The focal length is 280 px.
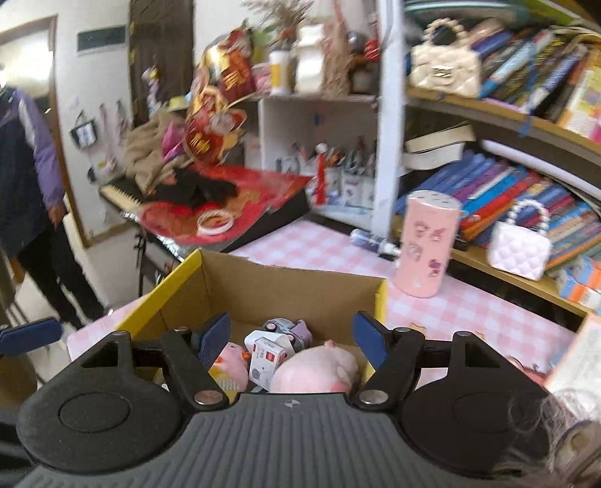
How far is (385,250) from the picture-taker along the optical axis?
544 mm

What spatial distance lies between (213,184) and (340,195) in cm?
34.9

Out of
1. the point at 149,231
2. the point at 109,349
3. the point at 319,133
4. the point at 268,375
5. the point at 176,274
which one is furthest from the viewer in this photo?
the point at 319,133

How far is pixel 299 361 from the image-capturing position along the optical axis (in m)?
0.257

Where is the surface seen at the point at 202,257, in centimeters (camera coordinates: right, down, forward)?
(-11.6, 1.1, 36.2)

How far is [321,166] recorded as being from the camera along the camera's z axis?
1.977 feet

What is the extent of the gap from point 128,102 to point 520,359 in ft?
9.370

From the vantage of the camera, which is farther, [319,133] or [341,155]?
[319,133]

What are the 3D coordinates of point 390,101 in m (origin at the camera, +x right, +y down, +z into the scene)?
(0.184, -0.272, 0.441)

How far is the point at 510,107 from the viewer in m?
0.317

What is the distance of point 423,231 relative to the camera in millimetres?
390

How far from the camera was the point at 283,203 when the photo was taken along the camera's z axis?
65.5cm

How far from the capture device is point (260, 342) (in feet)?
0.933

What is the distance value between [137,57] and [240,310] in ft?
8.010

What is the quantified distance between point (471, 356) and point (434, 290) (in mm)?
404

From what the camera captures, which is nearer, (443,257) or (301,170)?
(443,257)

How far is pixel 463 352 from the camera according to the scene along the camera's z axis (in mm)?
73

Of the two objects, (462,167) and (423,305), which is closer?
(423,305)

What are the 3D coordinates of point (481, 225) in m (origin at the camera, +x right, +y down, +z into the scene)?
(0.387, -0.047, 0.470)

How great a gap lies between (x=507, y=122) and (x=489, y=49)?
15.2 cm

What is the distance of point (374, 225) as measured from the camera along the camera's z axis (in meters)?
0.575

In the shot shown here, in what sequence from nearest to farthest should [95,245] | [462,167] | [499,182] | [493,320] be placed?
[493,320] → [499,182] → [462,167] → [95,245]

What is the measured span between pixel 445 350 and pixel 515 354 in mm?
393
